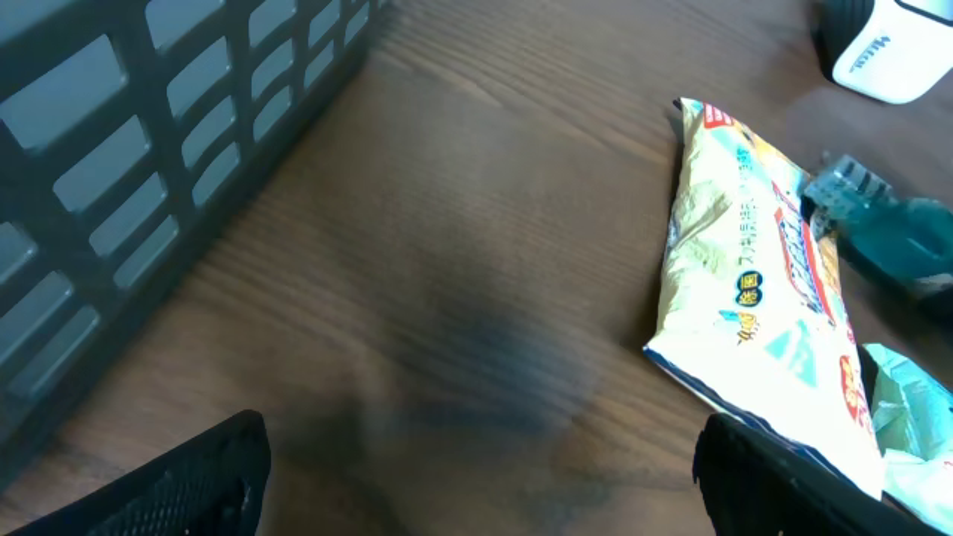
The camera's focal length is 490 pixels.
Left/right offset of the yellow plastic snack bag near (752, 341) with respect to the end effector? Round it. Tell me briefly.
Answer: Roughly 12 cm right.
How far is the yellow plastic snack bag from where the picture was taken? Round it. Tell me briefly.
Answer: Its depth is about 20 cm.
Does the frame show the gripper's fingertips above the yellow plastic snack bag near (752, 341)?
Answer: No.
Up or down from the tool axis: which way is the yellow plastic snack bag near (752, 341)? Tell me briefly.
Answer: It's down in the gripper's frame.
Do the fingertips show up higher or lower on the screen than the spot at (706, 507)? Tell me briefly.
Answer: In the picture, the fingertips appear higher than the spot at (706, 507).
